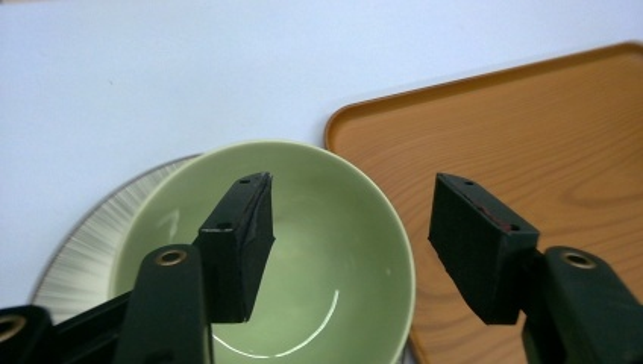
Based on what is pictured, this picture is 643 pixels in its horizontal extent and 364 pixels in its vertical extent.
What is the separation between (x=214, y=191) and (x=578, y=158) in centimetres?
29.4

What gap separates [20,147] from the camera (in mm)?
213

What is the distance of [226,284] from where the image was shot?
0.245 ft

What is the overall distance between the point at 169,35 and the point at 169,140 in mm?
102

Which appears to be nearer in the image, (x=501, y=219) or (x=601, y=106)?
(x=501, y=219)

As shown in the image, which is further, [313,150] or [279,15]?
[279,15]

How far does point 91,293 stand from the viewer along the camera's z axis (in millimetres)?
172

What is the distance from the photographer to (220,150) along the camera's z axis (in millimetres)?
153

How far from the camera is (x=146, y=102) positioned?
0.789ft

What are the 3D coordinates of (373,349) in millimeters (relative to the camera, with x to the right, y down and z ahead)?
(24, 77, 150)

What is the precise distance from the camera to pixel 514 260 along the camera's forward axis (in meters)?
0.072

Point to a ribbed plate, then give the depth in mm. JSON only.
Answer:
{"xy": [91, 243], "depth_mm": 173}

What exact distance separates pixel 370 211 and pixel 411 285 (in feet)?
0.131

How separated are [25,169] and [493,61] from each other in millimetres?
388

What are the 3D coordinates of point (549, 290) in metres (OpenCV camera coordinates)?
(0.044, 0.021, 0.063)

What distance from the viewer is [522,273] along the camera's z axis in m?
0.073

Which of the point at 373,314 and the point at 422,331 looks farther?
the point at 422,331

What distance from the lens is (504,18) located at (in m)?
0.351
